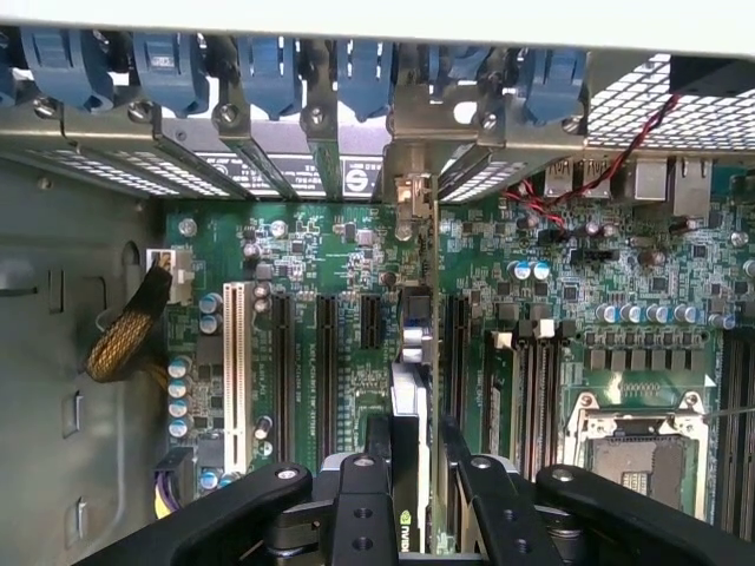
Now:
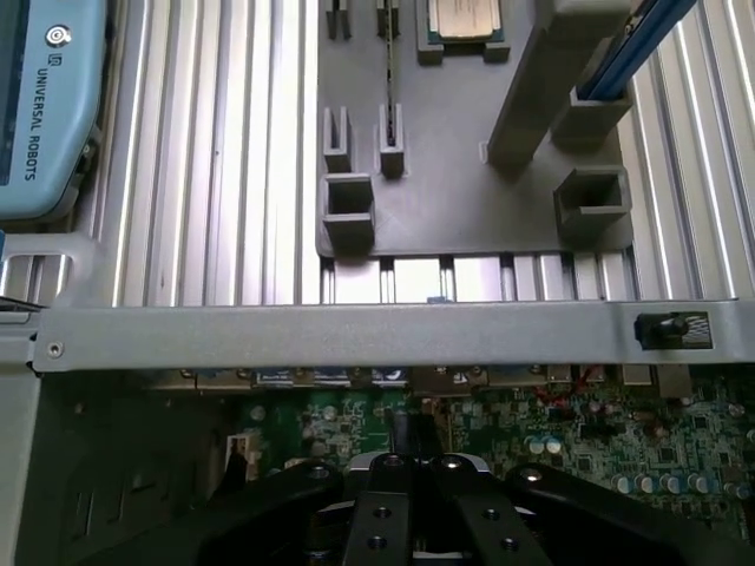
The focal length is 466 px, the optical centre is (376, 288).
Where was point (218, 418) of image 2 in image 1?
[135, 229]
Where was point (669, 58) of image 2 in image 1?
out of view
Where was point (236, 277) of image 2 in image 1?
hidden
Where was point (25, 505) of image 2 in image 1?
out of view
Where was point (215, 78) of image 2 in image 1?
out of view
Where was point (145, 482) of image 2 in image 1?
[18, 286]
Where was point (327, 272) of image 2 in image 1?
hidden
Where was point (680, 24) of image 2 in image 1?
out of view
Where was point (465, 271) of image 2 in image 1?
hidden
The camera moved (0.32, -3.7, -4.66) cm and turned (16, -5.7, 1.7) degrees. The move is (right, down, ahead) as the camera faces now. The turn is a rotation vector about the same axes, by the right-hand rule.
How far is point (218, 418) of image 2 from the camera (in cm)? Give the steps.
In image 1: (135, 229)
Lens distortion: small
Without the rotation = (135, 229) rotated by (-16, 5.7, -1.7) degrees = (190, 366)
Parallax in y = 366 - 418 = -52 px
Pixels from centre = 366 - 288 = 78 px
Depth = (focal length * move down - pixels from centre * move ahead) / parallax = (466 * (-3.7) - 78 * (-4.66)) / (-52) = (-1724.2 - (-363.48)) / (-52) = -1360.72 / (-52) = 26.2 cm
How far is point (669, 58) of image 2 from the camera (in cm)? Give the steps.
In image 1: out of view, so can't triangulate
Depth: about 33.6 cm
